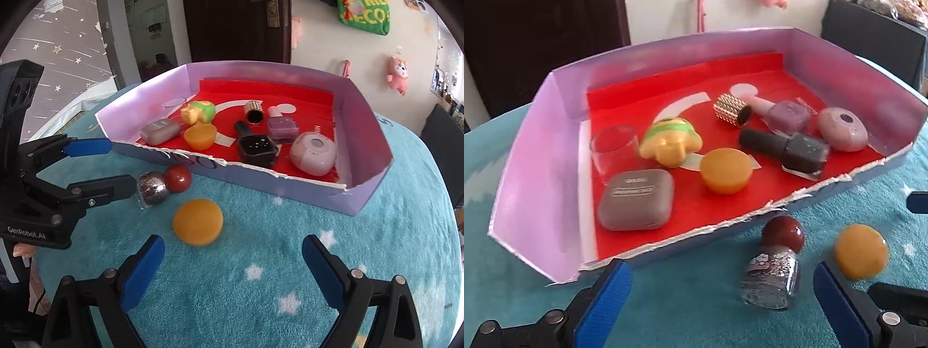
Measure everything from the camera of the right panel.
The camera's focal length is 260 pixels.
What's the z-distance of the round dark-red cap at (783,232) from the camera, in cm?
About 14.2cm from the camera.
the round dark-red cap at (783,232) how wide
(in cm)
Maybe 2.5cm.
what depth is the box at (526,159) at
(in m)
Estimated at 0.141m.
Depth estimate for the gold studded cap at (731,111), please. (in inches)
Somewhere near 9.0in.
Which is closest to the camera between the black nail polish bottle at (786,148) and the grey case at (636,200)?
Closer: the grey case
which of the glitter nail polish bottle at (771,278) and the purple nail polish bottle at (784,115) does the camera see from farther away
The purple nail polish bottle sits farther back.
